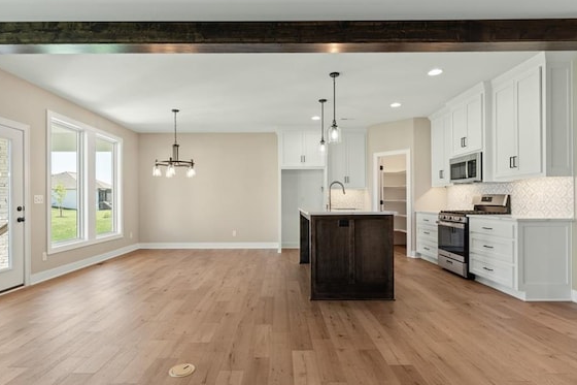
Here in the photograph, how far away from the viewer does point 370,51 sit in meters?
3.15

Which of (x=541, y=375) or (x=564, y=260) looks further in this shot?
(x=564, y=260)

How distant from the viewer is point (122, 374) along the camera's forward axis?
2.12m

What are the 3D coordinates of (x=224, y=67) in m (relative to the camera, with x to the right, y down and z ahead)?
(-0.78, -1.51, 3.98)

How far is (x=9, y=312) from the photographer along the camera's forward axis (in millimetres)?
3271

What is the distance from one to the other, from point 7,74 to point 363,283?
5.12 meters

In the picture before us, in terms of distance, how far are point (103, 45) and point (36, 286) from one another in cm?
338

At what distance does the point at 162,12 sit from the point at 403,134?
519 centimetres

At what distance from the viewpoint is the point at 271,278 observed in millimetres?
4786

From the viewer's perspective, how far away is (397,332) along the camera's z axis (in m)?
2.82

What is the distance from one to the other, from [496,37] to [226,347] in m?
3.54

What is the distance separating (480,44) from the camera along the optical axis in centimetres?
306

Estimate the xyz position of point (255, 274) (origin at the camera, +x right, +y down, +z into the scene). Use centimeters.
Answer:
(-53, 128, 506)

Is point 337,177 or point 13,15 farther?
point 337,177

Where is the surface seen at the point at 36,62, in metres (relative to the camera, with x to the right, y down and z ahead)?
(-2.95, -1.52, 3.79)

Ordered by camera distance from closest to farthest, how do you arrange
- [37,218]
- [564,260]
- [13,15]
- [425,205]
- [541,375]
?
1. [541,375]
2. [13,15]
3. [564,260]
4. [37,218]
5. [425,205]

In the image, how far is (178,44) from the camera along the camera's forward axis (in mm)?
2977

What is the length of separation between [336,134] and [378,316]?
2.09 meters

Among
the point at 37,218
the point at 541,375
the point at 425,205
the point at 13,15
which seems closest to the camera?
the point at 541,375

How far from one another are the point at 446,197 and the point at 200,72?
16.7 ft

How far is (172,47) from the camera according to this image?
3.03m

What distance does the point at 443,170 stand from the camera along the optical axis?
19.5ft

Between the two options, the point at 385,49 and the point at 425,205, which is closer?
the point at 385,49
